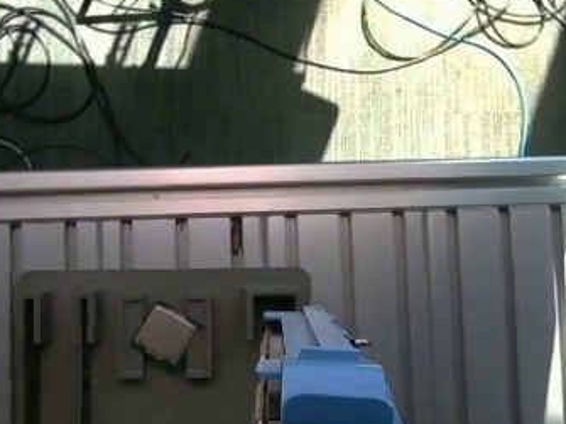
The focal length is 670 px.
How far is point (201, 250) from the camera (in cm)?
48.6
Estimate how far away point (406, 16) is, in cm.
138.3
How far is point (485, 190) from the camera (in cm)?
49.9
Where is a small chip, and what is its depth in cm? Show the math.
Location: (166, 331)
Edge pixels: (152, 357), (179, 312)
Apparent size = sqrt((179 - 152)^2 + (357 - 312)^2) = 52 px
Physical size ≈ 3.6 cm
Distance = focal length * physical size / apparent size = 670 * 3.6 / 52 = 46.4 cm
